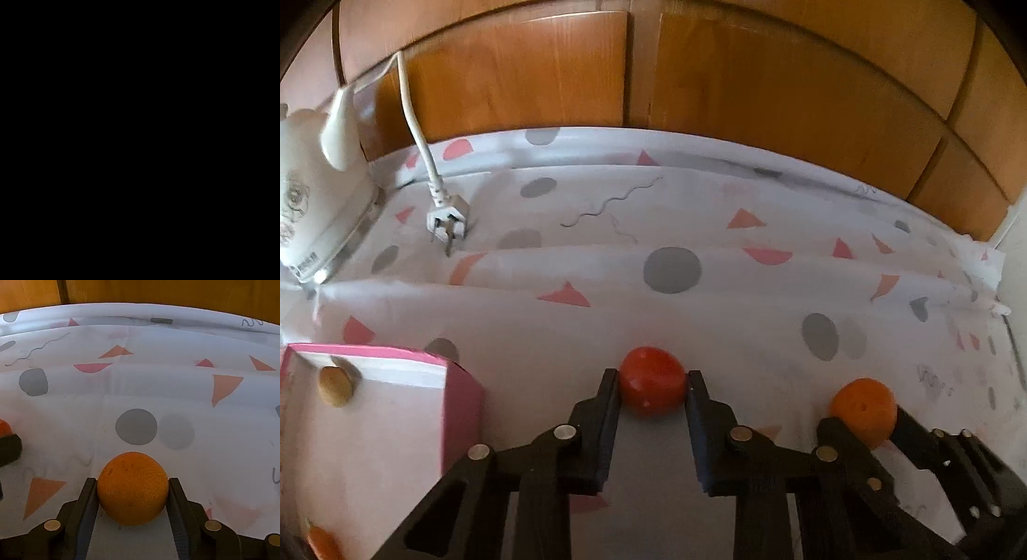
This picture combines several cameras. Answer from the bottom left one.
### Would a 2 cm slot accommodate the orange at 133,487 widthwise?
No

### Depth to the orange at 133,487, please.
~9.8 cm

